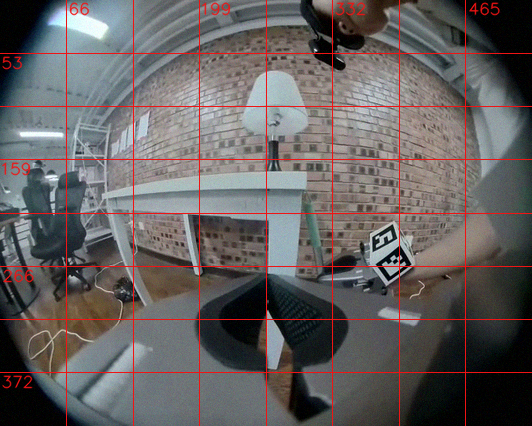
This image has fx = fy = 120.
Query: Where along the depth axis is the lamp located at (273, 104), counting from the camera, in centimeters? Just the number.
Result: 26.0
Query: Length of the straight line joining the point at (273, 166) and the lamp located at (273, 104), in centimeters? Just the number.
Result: 17.9
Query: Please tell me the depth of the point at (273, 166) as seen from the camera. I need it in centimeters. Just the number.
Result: 38.8
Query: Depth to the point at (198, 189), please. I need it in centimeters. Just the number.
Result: 18.6
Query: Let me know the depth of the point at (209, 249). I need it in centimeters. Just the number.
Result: 95.8
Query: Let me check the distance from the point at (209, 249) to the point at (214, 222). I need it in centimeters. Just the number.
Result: 25.2
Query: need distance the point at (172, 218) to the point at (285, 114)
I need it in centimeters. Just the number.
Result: 116.5
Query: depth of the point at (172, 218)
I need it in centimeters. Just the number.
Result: 97.4
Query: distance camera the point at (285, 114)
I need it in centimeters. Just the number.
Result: 32.3
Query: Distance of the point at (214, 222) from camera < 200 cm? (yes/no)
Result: Yes
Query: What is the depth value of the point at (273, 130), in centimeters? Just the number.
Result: 38.1
